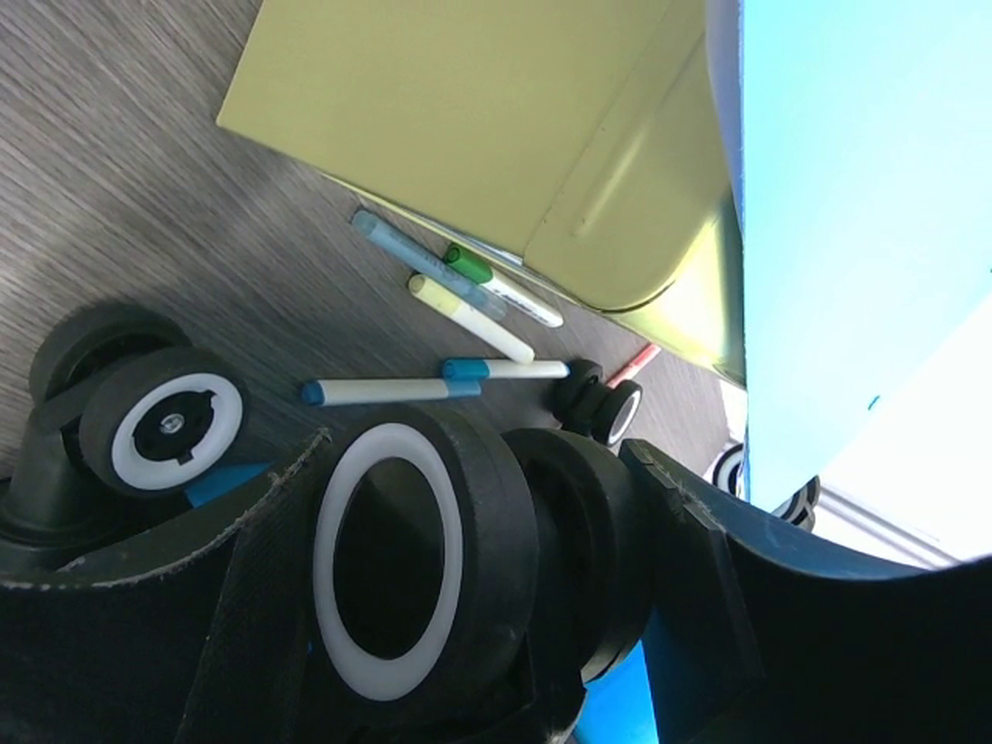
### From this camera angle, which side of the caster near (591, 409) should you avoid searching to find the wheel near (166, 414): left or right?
right

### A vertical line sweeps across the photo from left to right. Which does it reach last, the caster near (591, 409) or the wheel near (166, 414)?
the caster

